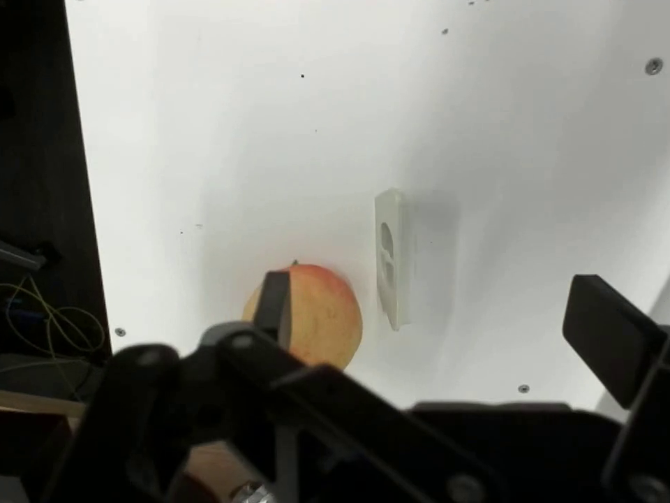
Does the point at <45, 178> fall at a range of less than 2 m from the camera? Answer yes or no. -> yes
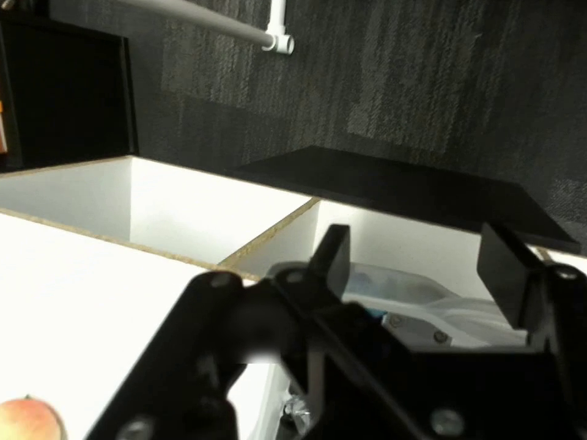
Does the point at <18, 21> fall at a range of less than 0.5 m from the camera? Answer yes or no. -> no
